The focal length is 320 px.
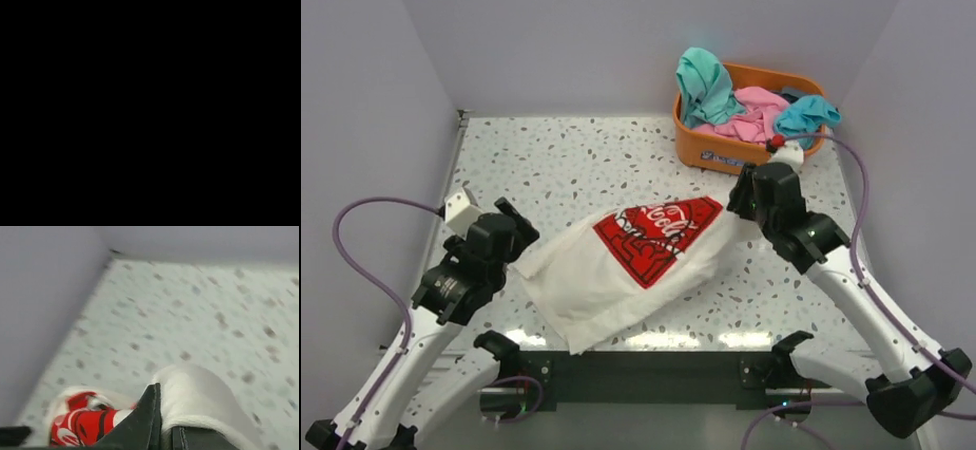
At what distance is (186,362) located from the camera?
0.660 metres

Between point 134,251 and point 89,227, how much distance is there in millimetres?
142

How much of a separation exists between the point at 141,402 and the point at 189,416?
0.024 m

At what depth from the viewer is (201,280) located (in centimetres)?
75.9

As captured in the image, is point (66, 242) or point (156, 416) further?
point (66, 242)

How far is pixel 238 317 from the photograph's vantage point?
66.2 centimetres

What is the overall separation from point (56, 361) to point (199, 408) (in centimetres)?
76.8

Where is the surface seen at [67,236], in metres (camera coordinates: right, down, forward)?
(-0.211, -0.262, 0.863)

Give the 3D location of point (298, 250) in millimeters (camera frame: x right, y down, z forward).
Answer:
(300, -177, 636)

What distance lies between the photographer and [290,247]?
2.106ft

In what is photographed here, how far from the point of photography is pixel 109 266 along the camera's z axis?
0.939 m

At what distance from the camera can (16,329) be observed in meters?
0.786

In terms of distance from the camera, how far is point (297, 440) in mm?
492

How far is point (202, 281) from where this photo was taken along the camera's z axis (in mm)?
755

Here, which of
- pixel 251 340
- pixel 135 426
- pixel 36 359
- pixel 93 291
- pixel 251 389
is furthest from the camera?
pixel 93 291

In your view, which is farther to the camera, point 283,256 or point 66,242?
point 66,242

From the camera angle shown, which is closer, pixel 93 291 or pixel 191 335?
pixel 191 335

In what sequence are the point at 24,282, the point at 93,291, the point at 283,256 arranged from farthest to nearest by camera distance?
1. the point at 93,291
2. the point at 24,282
3. the point at 283,256

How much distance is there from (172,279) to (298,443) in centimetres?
47.8

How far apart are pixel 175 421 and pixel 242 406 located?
49.9cm

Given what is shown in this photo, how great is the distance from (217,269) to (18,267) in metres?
0.461

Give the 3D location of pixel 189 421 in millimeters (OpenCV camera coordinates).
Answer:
(12, 25, 97)

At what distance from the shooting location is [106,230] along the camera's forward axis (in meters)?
0.899
